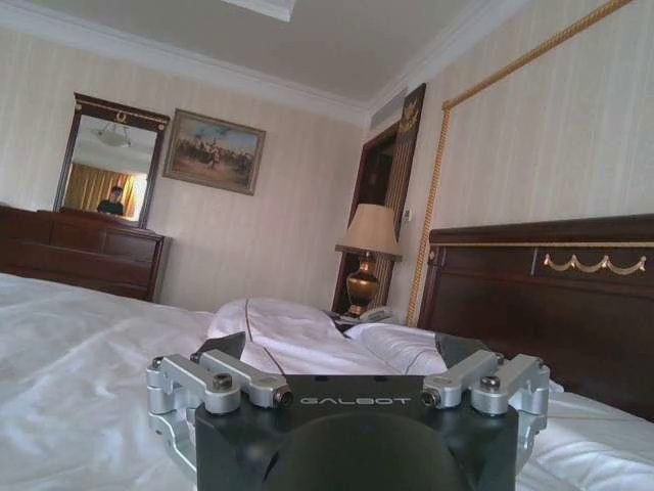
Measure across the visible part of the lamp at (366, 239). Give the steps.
True size: about 57.6 cm
Endpoints: (361, 204), (374, 295)
Apparent size = sqrt((374 - 361)^2 + (295 - 204)^2) = 92 px
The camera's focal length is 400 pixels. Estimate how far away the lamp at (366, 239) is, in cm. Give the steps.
Depth = focal length * true size / apparent size = 400 * 57.6 / 92 = 250.4 cm
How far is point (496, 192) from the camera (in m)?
1.761
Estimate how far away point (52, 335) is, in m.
0.886
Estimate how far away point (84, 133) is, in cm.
321.1
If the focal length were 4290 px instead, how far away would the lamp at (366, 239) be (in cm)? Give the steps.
Depth = focal length * true size / apparent size = 4290 * 57.6 / 92 = 2685.9 cm
